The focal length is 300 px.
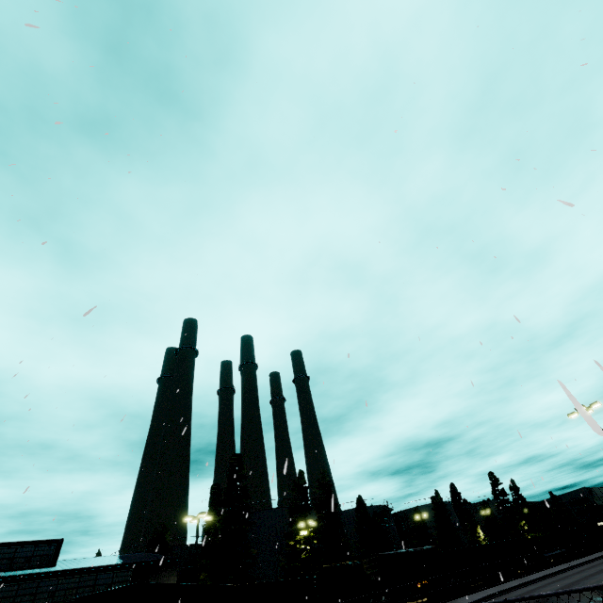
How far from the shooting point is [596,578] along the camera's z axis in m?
26.2

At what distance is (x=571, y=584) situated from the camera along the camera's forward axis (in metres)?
25.9

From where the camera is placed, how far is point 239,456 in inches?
1726

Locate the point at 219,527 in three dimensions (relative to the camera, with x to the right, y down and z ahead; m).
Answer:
(-10.89, 29.80, 39.81)

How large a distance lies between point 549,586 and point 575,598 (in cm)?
1206

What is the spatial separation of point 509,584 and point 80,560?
48.8 metres

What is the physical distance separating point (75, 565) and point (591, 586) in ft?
126

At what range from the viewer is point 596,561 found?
45062 mm

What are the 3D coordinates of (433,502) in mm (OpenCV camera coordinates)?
(27277, 41449, 62125)

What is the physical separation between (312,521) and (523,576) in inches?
1328

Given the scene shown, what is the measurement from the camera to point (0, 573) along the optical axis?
24.1m

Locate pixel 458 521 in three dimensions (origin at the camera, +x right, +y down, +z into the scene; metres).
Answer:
(35.67, 50.03, 68.56)

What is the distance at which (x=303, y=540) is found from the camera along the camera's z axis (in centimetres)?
3806

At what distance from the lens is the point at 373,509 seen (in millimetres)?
57156

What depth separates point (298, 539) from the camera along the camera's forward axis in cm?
3831

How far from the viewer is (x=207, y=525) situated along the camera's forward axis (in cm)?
3916
